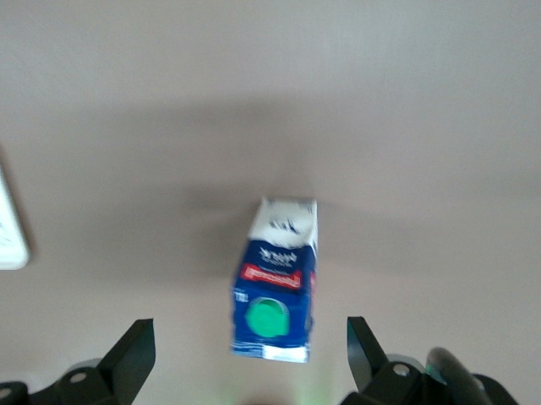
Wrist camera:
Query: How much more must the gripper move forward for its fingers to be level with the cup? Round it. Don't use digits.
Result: No cup in view.
